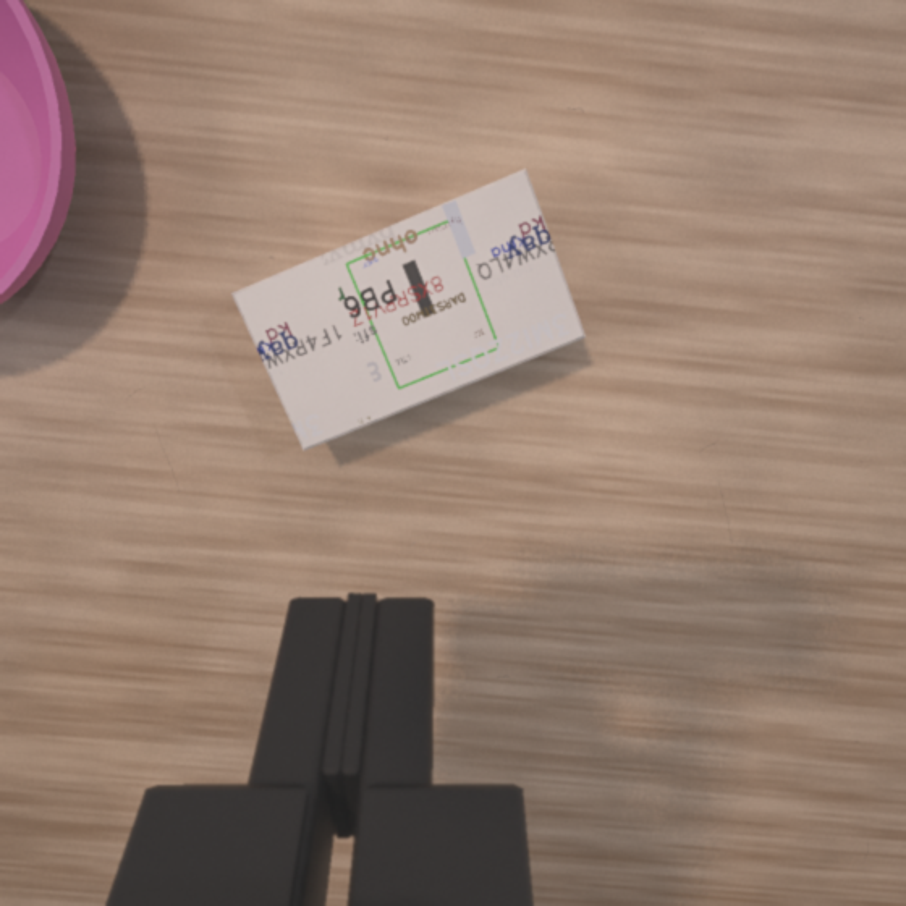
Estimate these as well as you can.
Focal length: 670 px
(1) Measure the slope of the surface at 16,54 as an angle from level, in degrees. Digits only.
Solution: 45
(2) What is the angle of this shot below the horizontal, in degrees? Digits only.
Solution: 78
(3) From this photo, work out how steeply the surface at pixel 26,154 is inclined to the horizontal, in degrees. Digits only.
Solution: 0
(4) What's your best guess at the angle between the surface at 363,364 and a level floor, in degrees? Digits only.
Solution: 0
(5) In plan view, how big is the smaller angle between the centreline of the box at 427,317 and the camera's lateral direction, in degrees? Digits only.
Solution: 22
